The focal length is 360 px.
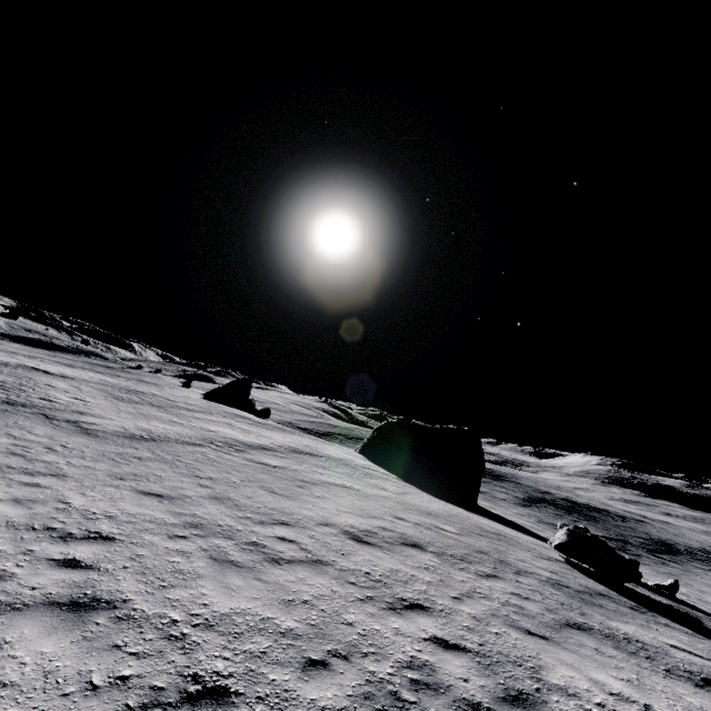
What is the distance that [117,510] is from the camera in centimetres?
777

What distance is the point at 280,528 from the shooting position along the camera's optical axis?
9.01m

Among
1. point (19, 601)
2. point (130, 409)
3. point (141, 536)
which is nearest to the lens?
point (19, 601)

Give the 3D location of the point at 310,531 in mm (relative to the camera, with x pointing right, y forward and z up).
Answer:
(-1174, 9273, -4593)

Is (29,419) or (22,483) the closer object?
(22,483)

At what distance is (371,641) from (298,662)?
1290 millimetres

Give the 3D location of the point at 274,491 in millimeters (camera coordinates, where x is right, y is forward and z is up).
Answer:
(-2818, 12438, -4761)

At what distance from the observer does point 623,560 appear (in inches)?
498

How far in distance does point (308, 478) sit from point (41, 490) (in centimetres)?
980

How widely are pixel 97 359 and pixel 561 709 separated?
9202 cm

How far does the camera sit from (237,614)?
5055 mm

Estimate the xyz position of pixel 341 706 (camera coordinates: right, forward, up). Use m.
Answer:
(-0.15, 3.87, -3.82)

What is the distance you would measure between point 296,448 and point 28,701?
2209cm

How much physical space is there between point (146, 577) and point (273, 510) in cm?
504

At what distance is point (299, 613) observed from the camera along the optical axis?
5.45m

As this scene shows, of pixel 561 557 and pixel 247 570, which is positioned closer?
pixel 247 570

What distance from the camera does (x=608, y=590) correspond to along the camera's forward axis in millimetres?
11422

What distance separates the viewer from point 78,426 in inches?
621

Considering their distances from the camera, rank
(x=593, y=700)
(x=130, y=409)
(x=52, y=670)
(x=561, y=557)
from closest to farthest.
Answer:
1. (x=52, y=670)
2. (x=593, y=700)
3. (x=561, y=557)
4. (x=130, y=409)

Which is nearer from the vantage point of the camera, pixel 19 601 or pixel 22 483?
pixel 19 601

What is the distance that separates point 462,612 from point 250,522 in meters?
5.18

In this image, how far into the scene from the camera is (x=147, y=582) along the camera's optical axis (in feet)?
17.5

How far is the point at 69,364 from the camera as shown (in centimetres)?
5156
